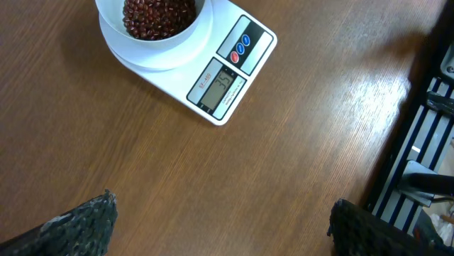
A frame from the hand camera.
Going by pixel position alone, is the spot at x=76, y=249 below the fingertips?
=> yes
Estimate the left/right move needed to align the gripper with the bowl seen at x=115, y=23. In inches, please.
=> left by 5.0
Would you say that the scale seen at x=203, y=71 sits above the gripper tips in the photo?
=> yes
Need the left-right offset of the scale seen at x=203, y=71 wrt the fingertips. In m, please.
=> left by 0.031
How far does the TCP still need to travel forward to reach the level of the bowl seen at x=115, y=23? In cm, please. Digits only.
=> 21.6
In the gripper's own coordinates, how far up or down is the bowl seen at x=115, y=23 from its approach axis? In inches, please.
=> up by 2.5
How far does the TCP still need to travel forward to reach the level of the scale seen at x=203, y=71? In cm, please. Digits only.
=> 23.6
